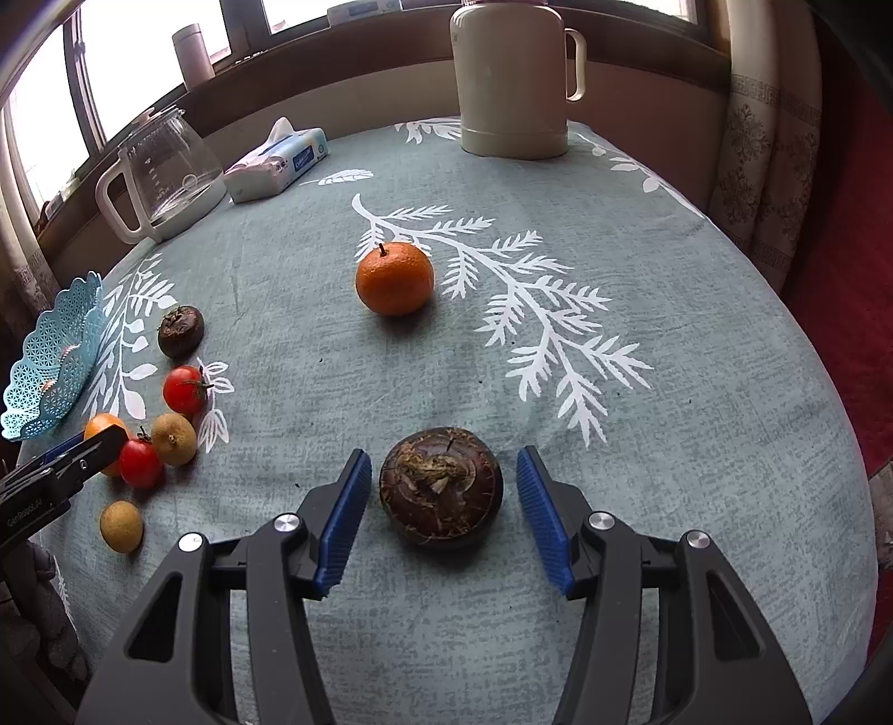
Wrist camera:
Suppose a calibration error shifted a marker from the small tan fruit at x=174, y=444 to the orange at x=395, y=278. In which direction is the shift, left or right?
A. left B. right
B
Which way would a fan aimed from the small tan fruit at x=174, y=444 at the dark brown fruit at x=441, y=479 push the air, left or right as seen by the camera?
A. right B. left
A
